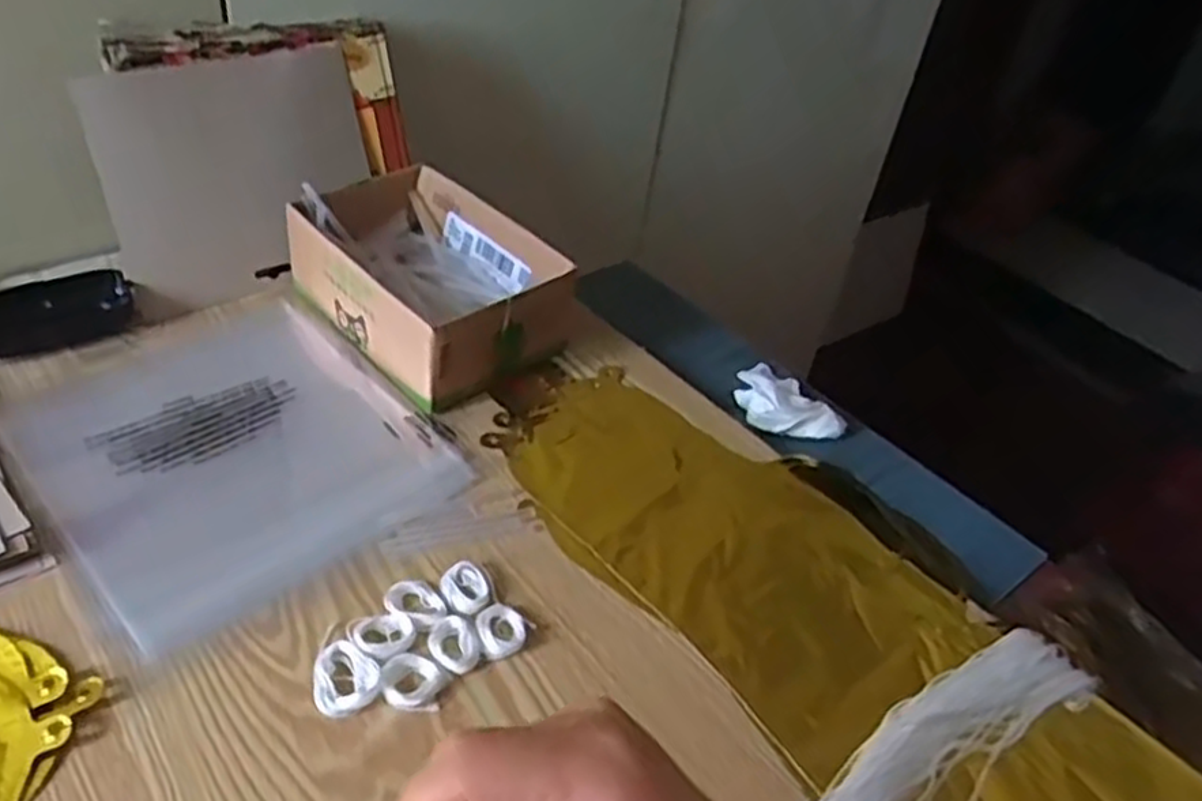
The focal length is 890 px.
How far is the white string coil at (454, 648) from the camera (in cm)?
43.8
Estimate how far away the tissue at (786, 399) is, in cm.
62.6
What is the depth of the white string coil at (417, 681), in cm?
42.1
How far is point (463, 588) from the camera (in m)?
0.463
